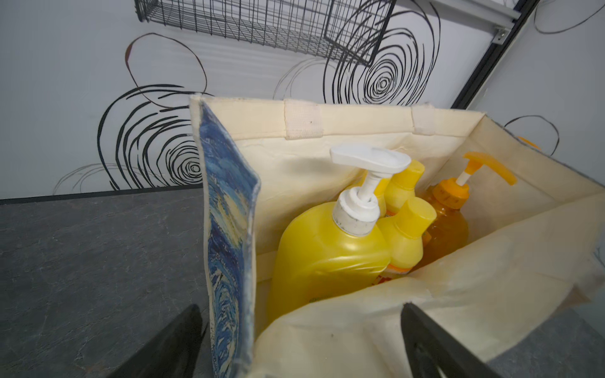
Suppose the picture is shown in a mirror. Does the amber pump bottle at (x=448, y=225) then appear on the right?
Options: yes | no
no
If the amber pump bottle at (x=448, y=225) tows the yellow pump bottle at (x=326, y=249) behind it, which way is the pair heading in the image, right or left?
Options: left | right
right
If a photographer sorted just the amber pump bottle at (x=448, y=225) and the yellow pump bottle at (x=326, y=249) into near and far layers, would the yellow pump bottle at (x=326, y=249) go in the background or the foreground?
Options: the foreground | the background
the foreground
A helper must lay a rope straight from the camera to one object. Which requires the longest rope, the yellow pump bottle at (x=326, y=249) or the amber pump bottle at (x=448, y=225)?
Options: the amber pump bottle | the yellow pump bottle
the amber pump bottle
